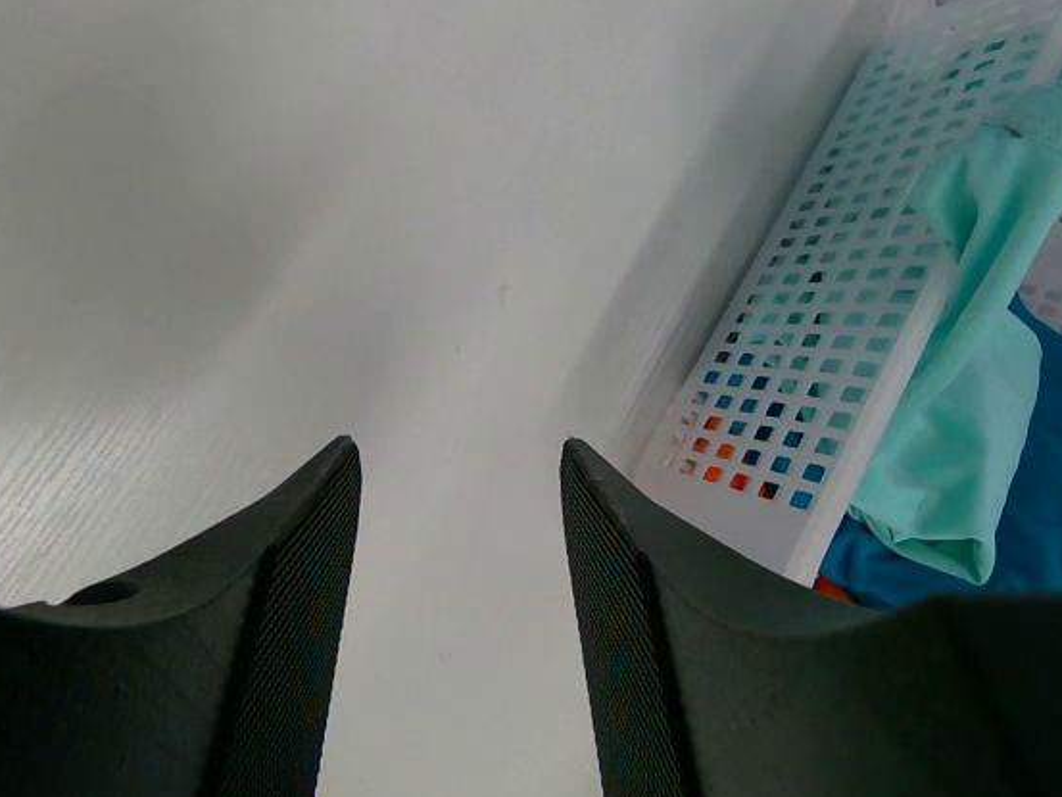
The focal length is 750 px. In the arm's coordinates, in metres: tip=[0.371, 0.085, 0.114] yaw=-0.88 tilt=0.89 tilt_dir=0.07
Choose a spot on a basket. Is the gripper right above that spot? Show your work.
Basket: at (759, 452)
Where the gripper would land: (272, 369)
Gap right in the picture ≈ 0.164 m
Gap up in the picture ≈ -0.040 m
Picture right, in the arm's axes = (cos(yaw), sin(yaw)) = (cos(-0.88), sin(-0.88)) = (0.637, -0.771)
Picture up, in the arm's axes = (-sin(yaw), cos(yaw)) = (0.771, 0.637)
Move = gap right * picture right + gap up * picture up = 0.164 * (0.637, -0.771) + (-0.040) * (0.771, 0.637) = (0.074, -0.152) m
New position = tip + move = (0.371, 0.085) + (0.074, -0.152) = (0.445, -0.067) m
Distance to move = sqrt(0.074^2 + (-0.152)^2) = 0.169 m
Lined up (within 0.02 m)? 0.169 >= 0.02, so no
